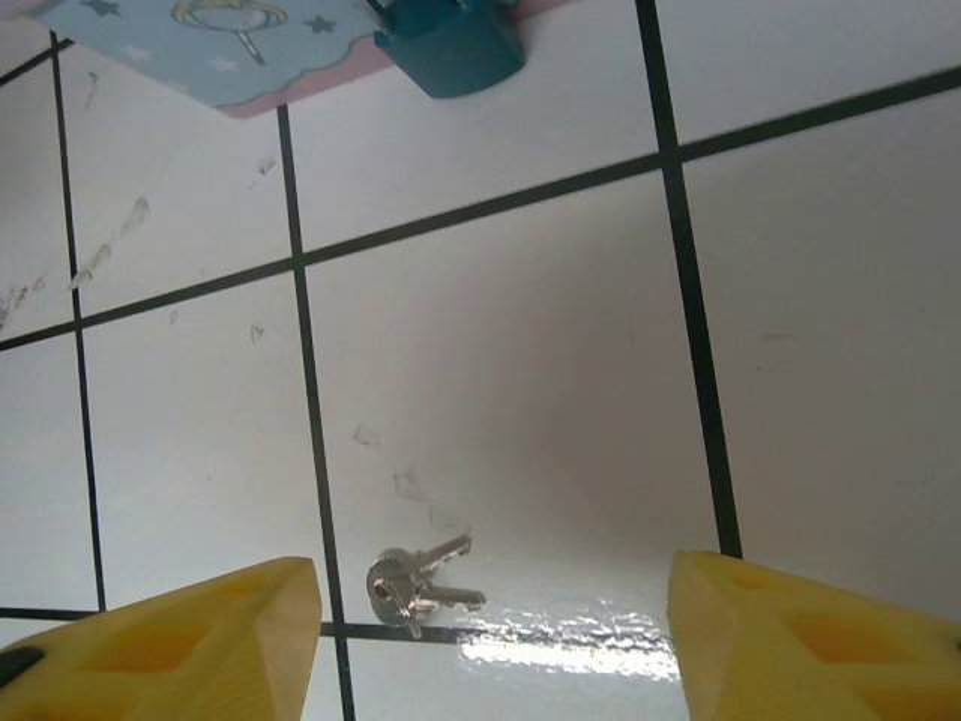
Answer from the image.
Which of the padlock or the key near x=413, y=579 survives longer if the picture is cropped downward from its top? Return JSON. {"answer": "the key"}
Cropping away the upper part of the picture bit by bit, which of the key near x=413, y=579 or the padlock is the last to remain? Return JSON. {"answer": "the key"}
